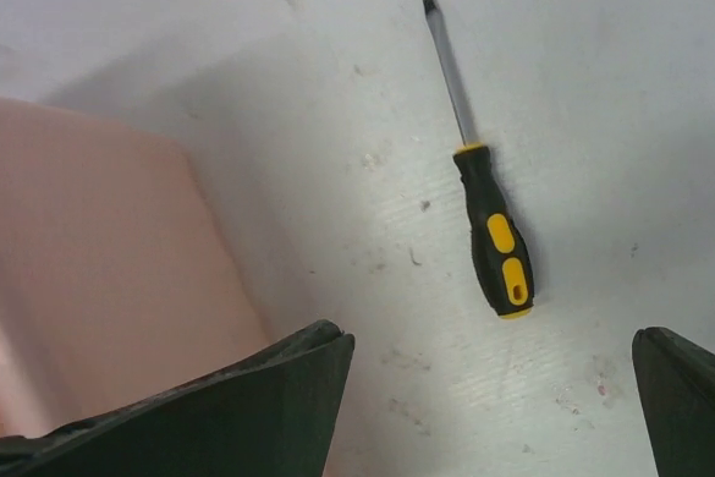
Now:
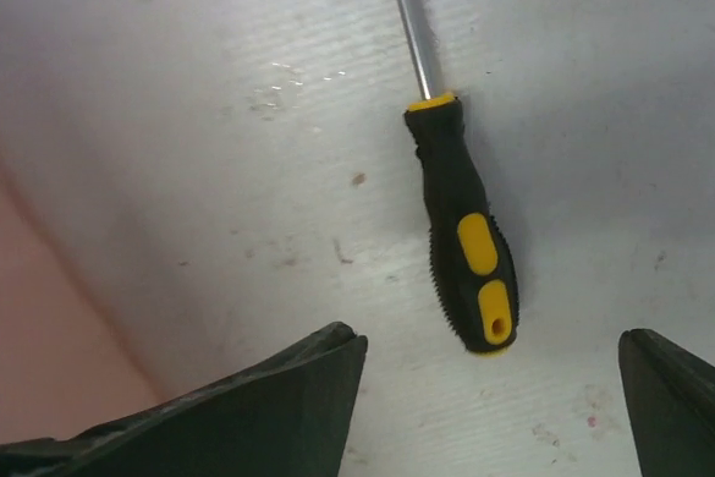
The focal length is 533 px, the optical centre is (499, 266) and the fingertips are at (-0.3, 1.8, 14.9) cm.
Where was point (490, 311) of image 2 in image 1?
[511, 279]
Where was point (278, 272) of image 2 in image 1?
[372, 274]
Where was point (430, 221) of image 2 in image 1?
[471, 225]
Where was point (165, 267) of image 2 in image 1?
[300, 275]
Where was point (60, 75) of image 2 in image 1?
[254, 154]
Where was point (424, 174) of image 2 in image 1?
[466, 193]
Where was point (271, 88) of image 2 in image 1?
[375, 152]
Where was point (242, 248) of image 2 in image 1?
[350, 258]
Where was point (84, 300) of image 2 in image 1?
[247, 299]
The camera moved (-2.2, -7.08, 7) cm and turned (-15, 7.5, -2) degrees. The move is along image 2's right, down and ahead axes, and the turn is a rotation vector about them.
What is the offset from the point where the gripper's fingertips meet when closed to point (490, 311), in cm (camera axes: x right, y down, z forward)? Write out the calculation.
In image 1: (511, 279)
Lens distortion: small
With the camera's turn undone = (511, 279) rotated by (15, -7.5, 2) degrees = (442, 136)
Shift in y = 136 - 311 = -175 px
Pixels from centre = 136 - 266 = -130 px
Depth = (focal length * move down - pixels from centre * move ahead) / shift = (533 * (-7.08) - (-130) * 7) / (-175) = (-3773.64 - (-910)) / (-175) = -2863.64 / (-175) = 16.4 cm
Right of the camera = (x - centre x) * depth / focal length = (490 - 499) * 16.4 / 533 = -0.3 cm
Down from the camera = (y - centre y) * depth / focal length = (311 - 266) * 16.4 / 533 = 1.4 cm
From the fingertips = (right, down, depth) - fingertips = (-0.3, 1.4, 16.4) - (-0.3, 1.8, 14.9) = (0.0, -0.4, 1.5) cm
Between the fingers? maybe
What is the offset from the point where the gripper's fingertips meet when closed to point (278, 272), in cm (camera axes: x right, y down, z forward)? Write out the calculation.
In image 1: (372, 274)
Lens distortion: small
With the camera's turn undone = (372, 274) rotated by (15, -7.5, 2) degrees = (292, 123)
Shift in y = 123 - 272 = -149 px
Pixels from centre = 123 - 266 = -143 px
Depth = (focal length * move down - pixels from centre * move ahead) / shift = (533 * (-7.08) - (-143) * 7) / (-149) = (-3773.64 - (-1001)) / (-149) = -2772.64 / (-149) = 18.6 cm
Right of the camera = (x - centre x) * depth / focal length = (278 - 499) * 18.6 / 533 = -7.7 cm
Down from the camera = (y - centre y) * depth / focal length = (272 - 266) * 18.6 / 533 = 0.2 cm
From the fingertips = (right, down, depth) - fingertips = (-7.7, 0.2, 18.6) - (-0.3, 1.8, 14.9) = (-7.4, -1.6, 3.7) cm
Between the fingers? no
